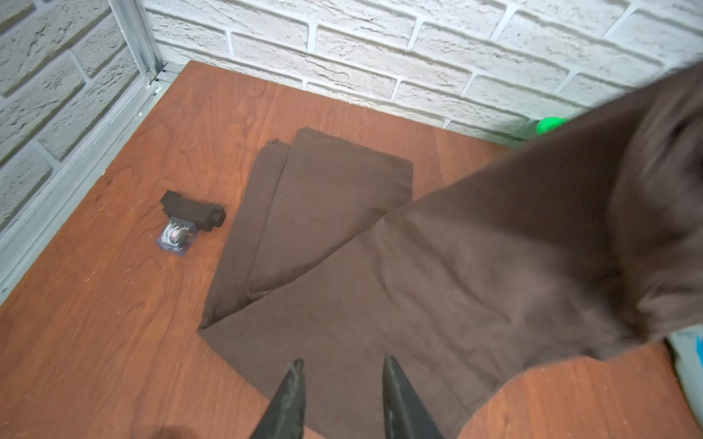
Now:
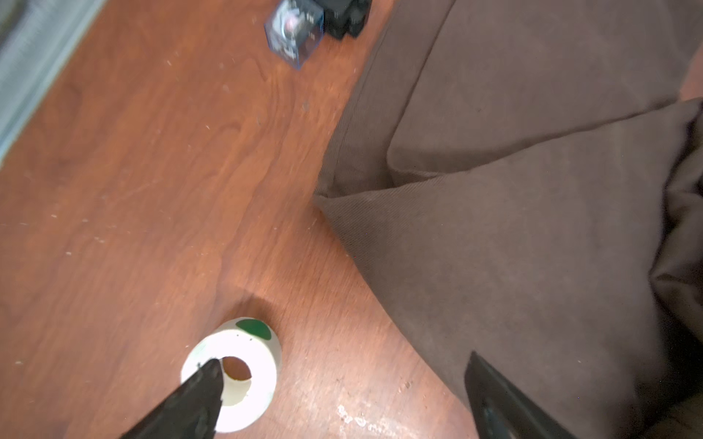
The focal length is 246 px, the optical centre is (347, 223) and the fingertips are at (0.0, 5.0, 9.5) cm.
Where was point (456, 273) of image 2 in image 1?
[304, 347]
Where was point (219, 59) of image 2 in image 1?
[126, 266]
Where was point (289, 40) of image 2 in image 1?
[174, 243]
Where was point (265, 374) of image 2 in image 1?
out of view
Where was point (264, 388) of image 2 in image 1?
out of view
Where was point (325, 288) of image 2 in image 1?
[222, 396]
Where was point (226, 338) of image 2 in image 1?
out of view
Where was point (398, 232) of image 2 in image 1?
[251, 335]
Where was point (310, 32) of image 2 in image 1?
[189, 233]
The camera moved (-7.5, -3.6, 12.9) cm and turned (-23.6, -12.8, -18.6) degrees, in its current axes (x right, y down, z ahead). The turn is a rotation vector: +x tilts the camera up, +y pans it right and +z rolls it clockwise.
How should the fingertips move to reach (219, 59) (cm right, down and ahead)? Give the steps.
Match in image 1: (126, 266)
Lens distortion: small, but non-square pixels can throw off triangulation
Estimated depth ≈ 18.4 cm
Right of the camera ≈ -9.6 cm
Down from the camera ≈ -11.6 cm
From the fingertips = (right, down, depth) - fingertips = (-9.6, -11.6, 18.4) - (0.0, 5.0, 9.5) = (-9.6, -16.6, 8.9) cm
Would closing now pinch that exact spot? no
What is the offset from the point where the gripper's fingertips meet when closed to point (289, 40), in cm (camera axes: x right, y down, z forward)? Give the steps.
Match in image 1: (174, 243)
Lens distortion: small, but non-square pixels can throw off triangulation
Estimated depth ≈ 16.9 cm
Right of the camera ≈ -3.9 cm
Down from the camera ≈ -11.8 cm
From the fingertips = (right, down, depth) - fingertips = (-3.9, -11.8, 16.9) - (0.0, 5.0, 9.5) = (-3.9, -16.8, 7.4) cm
Would closing now pinch that exact spot? no
